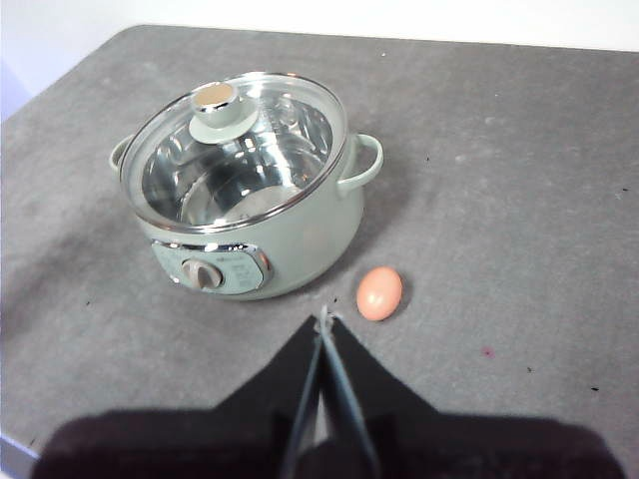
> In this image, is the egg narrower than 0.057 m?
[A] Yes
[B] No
A
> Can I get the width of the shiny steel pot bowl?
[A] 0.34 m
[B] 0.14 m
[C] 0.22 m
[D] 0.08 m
C
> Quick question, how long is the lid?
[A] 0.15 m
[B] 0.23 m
B
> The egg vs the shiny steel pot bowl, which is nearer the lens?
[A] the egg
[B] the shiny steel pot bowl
A
